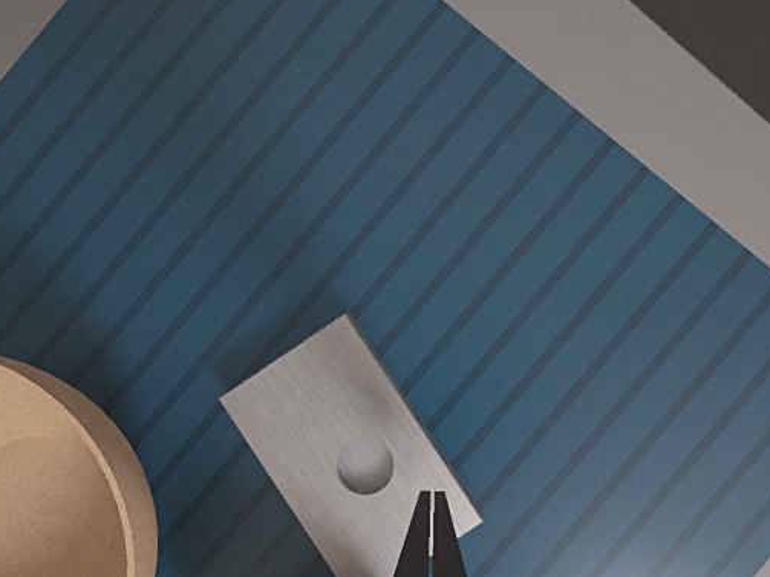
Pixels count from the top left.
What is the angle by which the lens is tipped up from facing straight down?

8 deg.

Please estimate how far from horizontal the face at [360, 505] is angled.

0 deg.

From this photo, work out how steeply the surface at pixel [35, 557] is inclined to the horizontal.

0 deg.

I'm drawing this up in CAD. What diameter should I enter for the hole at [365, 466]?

0.8 inches.

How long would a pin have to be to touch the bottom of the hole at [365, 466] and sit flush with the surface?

0.2 inches.

